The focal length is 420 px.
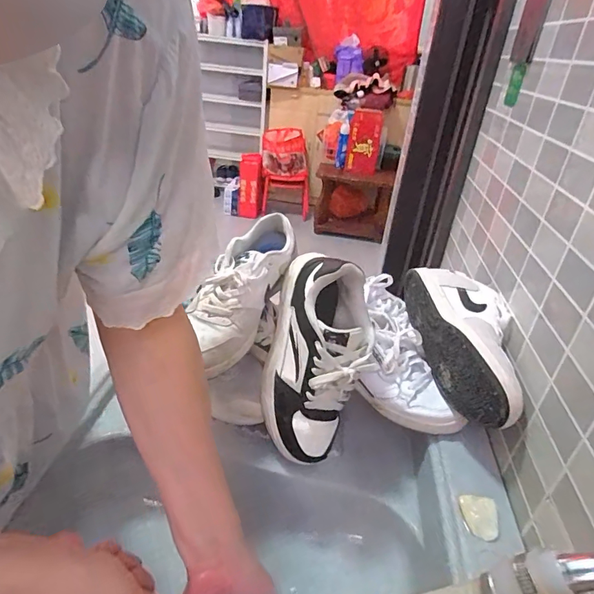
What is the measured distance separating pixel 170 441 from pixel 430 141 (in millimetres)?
1217

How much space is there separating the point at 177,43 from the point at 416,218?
126.0 cm

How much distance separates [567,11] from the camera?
0.483 m

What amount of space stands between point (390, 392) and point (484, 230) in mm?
310

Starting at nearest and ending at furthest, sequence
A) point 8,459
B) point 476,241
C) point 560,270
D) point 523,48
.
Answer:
point 8,459, point 560,270, point 523,48, point 476,241

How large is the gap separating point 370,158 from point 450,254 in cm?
178.7

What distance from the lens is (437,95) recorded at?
1242 mm

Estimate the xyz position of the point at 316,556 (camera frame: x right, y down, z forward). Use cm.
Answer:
(2.6, 34.7, 56.2)

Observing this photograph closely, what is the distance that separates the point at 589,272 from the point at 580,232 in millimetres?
46

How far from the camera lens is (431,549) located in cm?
50.1

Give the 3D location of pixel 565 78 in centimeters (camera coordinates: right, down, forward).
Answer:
(30.3, -24.6, 47.5)

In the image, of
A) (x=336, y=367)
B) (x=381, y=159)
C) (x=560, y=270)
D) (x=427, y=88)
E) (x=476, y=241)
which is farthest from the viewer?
(x=381, y=159)

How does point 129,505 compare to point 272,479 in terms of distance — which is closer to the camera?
point 129,505

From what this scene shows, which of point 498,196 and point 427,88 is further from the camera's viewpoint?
point 427,88

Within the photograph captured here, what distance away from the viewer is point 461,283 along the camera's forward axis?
23.09 inches

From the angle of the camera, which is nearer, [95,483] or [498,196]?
[95,483]

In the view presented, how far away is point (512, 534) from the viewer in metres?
0.449

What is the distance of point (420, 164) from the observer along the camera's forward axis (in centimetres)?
133.2

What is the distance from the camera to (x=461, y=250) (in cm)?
77.2

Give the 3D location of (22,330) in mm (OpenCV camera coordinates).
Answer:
(-192, 23, 295)

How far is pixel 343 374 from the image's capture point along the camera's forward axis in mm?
506

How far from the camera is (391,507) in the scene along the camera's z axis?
545 millimetres

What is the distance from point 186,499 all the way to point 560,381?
0.375 meters
